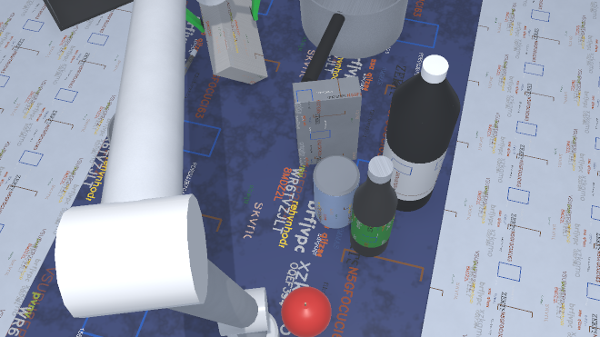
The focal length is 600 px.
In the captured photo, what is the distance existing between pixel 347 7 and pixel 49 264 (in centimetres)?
69.2

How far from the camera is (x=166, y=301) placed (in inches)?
10.87

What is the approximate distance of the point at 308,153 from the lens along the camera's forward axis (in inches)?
37.89

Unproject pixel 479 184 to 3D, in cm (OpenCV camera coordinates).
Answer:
(56.1, 5.1, 185.4)

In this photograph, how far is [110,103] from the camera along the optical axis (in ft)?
6.756

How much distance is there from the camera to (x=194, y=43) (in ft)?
3.704

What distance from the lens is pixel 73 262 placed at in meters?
0.266

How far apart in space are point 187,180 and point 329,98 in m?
0.294

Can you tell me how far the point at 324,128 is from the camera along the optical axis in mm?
902

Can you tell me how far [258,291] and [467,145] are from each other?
1.351m

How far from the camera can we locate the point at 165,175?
1.028 feet

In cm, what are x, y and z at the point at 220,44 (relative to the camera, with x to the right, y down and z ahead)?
(-12.9, -20.0, 98.7)

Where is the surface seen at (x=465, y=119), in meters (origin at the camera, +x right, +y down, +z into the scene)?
(0.547, -0.163, 1.973)

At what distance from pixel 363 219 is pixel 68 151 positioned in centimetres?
144.0

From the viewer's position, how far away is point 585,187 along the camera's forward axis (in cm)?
183.4

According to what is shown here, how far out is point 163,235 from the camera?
0.268 metres
